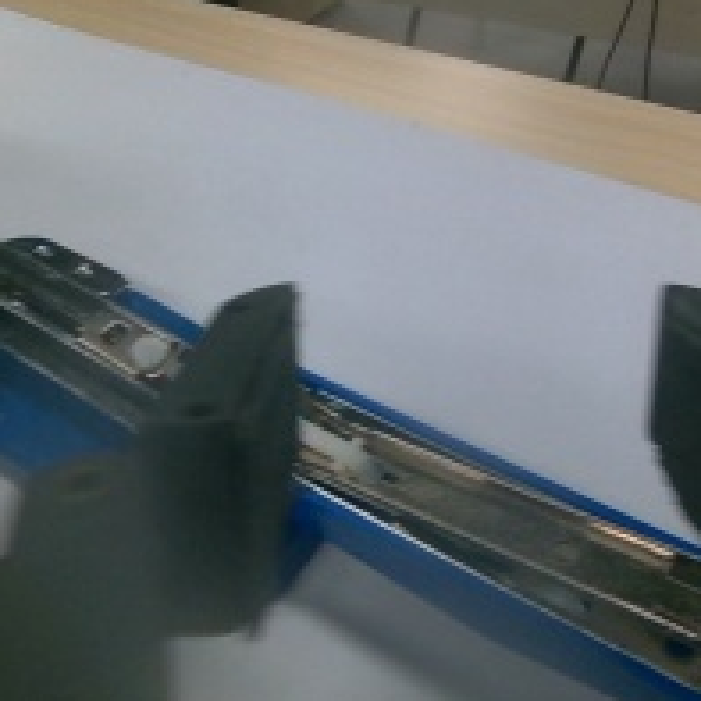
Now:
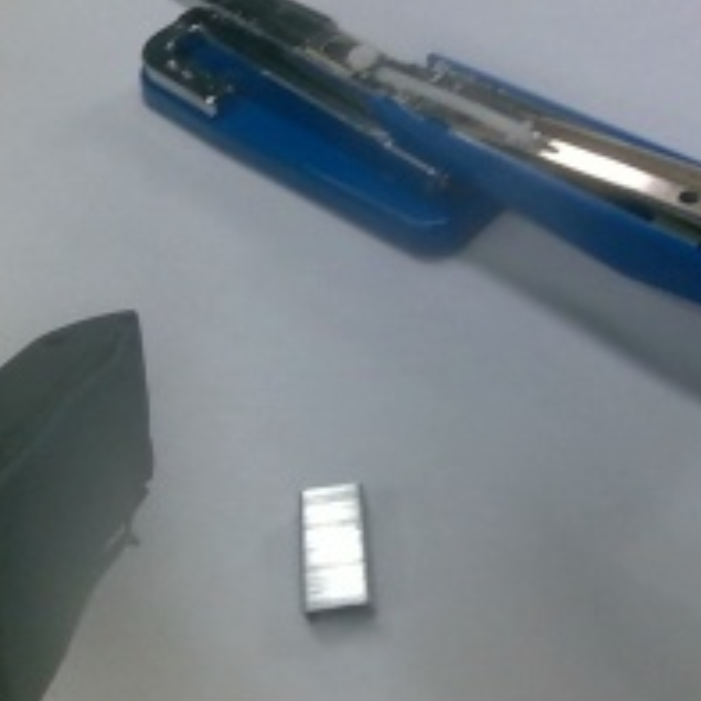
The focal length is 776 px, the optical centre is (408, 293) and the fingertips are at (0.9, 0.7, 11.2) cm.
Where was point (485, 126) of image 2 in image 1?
[304, 448]
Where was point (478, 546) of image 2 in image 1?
out of view
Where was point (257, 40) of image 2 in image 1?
[23, 326]
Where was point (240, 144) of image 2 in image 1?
out of view
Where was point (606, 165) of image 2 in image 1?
[457, 505]
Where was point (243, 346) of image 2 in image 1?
out of view
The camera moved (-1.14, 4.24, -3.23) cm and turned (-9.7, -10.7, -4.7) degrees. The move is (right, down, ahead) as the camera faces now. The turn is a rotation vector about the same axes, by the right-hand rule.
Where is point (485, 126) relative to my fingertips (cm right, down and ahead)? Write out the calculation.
In image 1: (304, 448)
Lens distortion: small
With the camera's turn undone = (304, 448) rotated by (9.7, 10.7, 4.7) degrees = (444, 311)
Shift in y = 311 − 126 = 185 px
Pixels from centre = 311 − 293 = 18 px
Depth = (focal length × move down − pixels from centre × move ahead) / shift = (776 × 4.24 − 18 × (-3.23)) / 185 = (3290.24 − (-58.14)) / 185 = 3348.38 / 185 = 18.1 cm
Right of the camera = (x − centre x) × depth / focal length = (485 − 408) × 18.1 / 776 = 1.8 cm
Down from the camera = (y − centre y) × depth / focal length = (126 − 293) × 18.1 / 776 = -3.9 cm
From the fingertips = (right, down, depth) − fingertips = (1.8, -3.9, 18.1) − (0.9, 0.7, 11.2) = (0.9, -4.6, 6.9) cm
Between the fingers? no
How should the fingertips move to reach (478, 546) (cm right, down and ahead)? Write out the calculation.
In image 1: out of view, so can't triangulate
Depth ≈ 15.1 cm
Right of the camera = (x − centre x) × depth / focal length = (478 − 408) × 15.1 / 776 = 1.4 cm
Down from the camera = (y − centre y) × depth / focal length = (546 − 293) × 15.1 / 776 = 4.9 cm
From the fingertips = (right, down, depth) − fingertips = (1.4, 4.9, 15.1) − (0.9, 0.7, 11.2) = (0.5, 4.2, 3.9) cm
Between the fingers? no
